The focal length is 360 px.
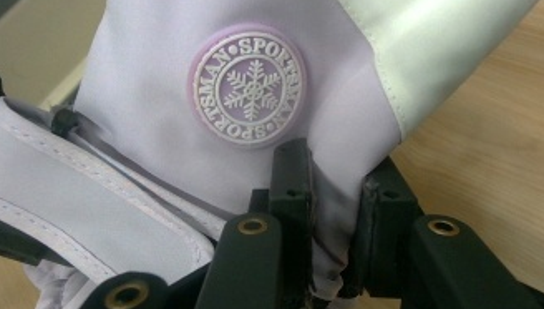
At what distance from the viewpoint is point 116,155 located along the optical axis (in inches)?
3.84

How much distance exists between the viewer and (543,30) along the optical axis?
22.4 cm

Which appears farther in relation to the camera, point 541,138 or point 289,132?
point 541,138

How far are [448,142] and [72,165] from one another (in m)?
0.201

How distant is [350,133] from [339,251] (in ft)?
0.100

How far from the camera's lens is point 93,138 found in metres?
0.098

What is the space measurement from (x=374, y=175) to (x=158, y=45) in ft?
0.197

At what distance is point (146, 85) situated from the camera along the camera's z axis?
90 mm

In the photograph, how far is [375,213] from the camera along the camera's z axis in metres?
0.078

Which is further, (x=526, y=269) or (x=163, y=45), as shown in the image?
(x=526, y=269)

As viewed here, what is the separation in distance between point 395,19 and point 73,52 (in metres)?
0.394

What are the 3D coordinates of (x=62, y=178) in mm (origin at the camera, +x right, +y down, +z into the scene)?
(-51, 6, 90)

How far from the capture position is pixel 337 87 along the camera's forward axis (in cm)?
8.6

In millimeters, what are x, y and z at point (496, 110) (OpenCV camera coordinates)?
(138, -27, 212)

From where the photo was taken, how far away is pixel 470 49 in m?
0.074

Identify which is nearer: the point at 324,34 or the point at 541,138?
the point at 324,34

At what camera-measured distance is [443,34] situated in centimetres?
7.4

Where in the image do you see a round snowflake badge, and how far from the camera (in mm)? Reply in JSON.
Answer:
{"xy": [249, 85], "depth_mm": 86}
